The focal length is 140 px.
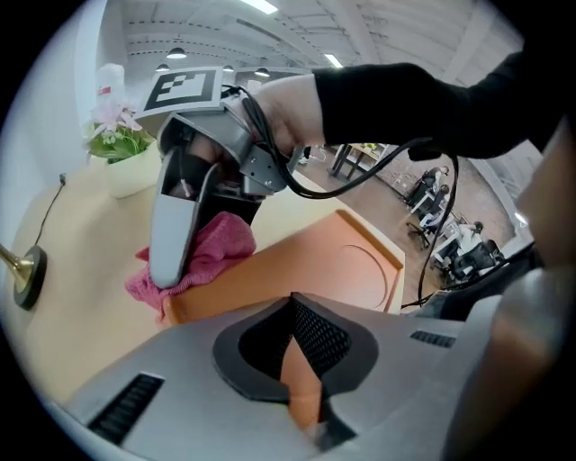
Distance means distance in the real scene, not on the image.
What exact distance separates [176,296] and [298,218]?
0.800 ft

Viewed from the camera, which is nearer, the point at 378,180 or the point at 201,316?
the point at 201,316

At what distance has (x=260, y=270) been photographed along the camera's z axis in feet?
0.374

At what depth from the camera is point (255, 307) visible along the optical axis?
0.068 meters

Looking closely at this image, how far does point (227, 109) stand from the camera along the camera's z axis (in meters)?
0.084

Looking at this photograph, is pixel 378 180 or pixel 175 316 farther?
pixel 378 180

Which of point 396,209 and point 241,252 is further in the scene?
point 396,209

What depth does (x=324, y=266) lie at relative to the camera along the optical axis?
0.137 metres

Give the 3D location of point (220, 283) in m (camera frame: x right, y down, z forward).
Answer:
(-0.054, 0.044, 0.095)

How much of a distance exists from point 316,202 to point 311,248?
22.7 cm

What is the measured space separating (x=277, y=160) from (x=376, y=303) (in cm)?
18.0

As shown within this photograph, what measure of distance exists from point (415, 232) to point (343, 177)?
2011 millimetres

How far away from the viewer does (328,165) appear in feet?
10.015

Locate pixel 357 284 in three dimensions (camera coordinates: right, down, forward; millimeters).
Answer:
(75, 63, 134)

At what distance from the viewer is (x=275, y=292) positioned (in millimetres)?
105

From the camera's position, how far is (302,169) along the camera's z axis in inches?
95.12

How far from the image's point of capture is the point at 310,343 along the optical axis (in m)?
0.059

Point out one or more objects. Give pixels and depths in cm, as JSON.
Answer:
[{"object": "tray", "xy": [350, 270], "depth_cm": 14.3}, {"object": "cloth", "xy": [212, 257], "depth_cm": 9.9}]
